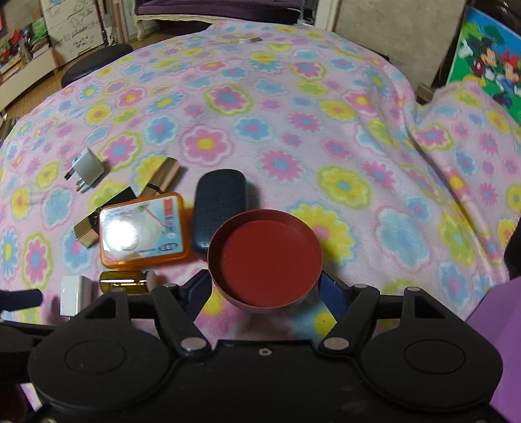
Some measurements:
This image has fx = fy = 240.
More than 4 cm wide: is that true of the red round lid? Yes
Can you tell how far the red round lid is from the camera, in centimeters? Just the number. 14.2
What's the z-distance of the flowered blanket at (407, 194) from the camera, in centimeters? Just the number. 24.3
